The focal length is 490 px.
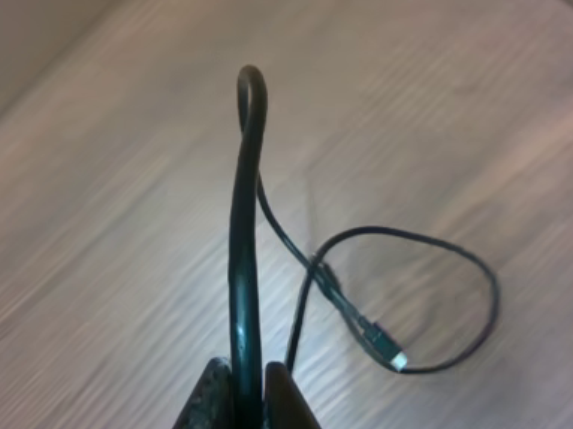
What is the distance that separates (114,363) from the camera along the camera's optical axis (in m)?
0.412

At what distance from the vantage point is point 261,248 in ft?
1.366

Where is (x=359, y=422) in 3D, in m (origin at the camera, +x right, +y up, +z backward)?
(0.056, -0.162, -0.383)

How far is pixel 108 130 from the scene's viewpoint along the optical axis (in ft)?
1.488

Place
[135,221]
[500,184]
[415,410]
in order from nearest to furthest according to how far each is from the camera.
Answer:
[415,410]
[500,184]
[135,221]

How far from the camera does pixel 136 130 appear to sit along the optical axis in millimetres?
450

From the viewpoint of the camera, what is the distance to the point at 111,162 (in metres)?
0.447

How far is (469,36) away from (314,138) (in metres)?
0.162

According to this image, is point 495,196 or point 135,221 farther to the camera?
point 135,221

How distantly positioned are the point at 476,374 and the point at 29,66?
0.489m

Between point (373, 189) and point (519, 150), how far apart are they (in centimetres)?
12.3

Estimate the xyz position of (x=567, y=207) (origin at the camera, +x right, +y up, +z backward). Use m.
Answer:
(0.223, 0.006, -0.396)

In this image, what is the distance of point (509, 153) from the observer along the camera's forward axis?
410mm

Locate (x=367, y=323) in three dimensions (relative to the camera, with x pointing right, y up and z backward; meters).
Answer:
(0.064, -0.088, -0.396)

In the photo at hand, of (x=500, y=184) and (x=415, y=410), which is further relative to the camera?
(x=500, y=184)

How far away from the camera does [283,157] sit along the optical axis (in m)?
0.430

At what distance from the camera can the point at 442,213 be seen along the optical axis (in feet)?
1.333

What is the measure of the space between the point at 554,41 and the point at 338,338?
1.025 feet

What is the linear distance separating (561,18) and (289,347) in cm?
36.5

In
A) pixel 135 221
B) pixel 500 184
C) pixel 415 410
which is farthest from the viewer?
pixel 135 221

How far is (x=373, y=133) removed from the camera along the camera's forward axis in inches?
16.74

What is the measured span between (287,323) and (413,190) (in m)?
0.152
